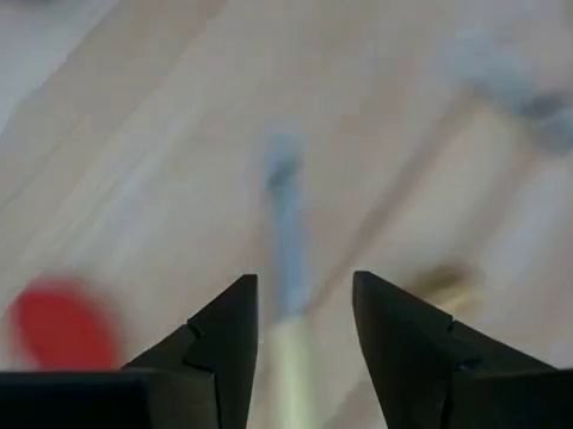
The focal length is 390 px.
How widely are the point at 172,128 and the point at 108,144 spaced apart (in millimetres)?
36

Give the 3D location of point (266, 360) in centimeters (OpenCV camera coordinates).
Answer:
(-1.1, 7.9, 20.8)

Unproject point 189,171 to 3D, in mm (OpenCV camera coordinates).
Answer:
(-53, -24, 210)

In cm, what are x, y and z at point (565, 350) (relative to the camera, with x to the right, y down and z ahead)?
(16.8, 8.2, 23.9)

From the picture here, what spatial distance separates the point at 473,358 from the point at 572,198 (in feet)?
0.781

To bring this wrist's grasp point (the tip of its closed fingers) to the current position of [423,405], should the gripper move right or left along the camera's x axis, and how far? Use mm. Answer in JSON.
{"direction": "right", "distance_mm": 20}

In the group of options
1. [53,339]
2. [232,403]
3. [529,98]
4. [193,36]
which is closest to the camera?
[232,403]

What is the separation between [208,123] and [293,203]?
6.5cm

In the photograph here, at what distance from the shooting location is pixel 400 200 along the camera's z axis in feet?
0.748

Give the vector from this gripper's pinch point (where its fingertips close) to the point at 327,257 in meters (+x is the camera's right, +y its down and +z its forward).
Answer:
(0.018, 0.004, 0.109)

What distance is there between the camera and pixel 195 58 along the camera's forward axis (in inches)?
8.44

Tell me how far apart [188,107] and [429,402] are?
0.189 m

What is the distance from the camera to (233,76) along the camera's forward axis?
0.712ft

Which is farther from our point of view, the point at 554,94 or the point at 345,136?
the point at 554,94

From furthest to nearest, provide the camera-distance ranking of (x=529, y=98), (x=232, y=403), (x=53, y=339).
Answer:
(x=529, y=98) → (x=53, y=339) → (x=232, y=403)

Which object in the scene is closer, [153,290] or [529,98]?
[153,290]

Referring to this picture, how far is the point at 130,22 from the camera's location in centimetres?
21.0

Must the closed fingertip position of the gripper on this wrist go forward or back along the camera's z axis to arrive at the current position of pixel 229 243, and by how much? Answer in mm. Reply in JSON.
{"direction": "forward", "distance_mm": 101}

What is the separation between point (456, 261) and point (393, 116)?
93 mm

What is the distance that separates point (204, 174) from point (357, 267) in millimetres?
100

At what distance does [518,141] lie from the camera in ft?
0.796

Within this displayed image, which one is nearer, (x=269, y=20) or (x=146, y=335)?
(x=146, y=335)

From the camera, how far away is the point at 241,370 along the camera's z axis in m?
0.077

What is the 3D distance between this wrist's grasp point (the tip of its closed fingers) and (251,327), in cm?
2.7

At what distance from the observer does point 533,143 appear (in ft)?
0.801

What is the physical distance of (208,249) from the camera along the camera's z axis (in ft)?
0.683

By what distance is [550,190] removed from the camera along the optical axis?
244mm
